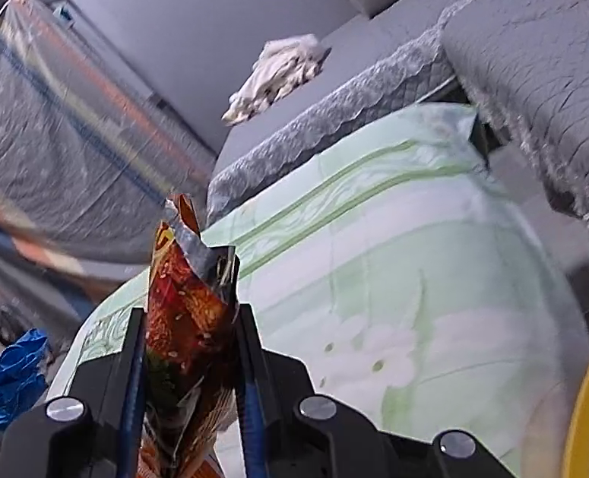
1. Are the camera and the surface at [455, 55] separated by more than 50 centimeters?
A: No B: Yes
B
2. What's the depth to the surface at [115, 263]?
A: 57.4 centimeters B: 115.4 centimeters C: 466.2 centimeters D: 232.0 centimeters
D
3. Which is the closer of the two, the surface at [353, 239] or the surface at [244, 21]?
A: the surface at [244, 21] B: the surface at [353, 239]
B
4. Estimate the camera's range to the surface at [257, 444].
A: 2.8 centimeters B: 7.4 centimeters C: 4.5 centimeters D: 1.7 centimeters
B
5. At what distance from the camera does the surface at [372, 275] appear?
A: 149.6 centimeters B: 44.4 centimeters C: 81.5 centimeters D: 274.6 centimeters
B
